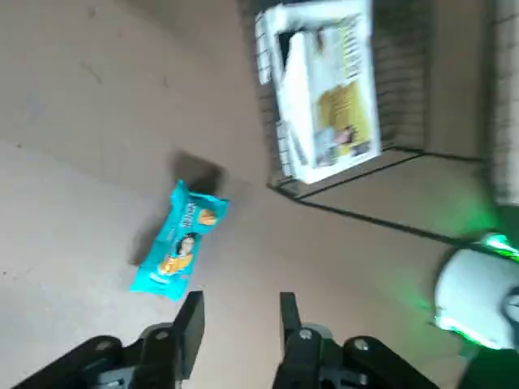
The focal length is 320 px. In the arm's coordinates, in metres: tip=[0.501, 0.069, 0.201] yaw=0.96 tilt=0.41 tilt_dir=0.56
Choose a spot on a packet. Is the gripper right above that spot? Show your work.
Packet: at (179, 242)
Going straight down, the gripper lands at: (192, 216)
Error right in the picture: about -0.014 m
Error up in the picture: about -0.024 m
Picture right, in the arm's axes = (cos(yaw), sin(yaw)) = (cos(0.96), sin(0.96)) = (0.574, 0.819)
Picture up, in the arm's axes = (-sin(yaw), cos(yaw)) = (-0.819, 0.574)
Move = error right * picture right + error up * picture up = -0.014 * (0.574, 0.819) + (-0.024) * (-0.819, 0.574) = (0.012, -0.025) m
Goal = tip + move = (0.501, 0.069) + (0.012, -0.025) = (0.513, 0.044) m
Distance to move = sqrt(0.012^2 + (-0.025)^2) = 0.028 m
Lined up (within 0.02 m)? 0.028 >= 0.02, so no
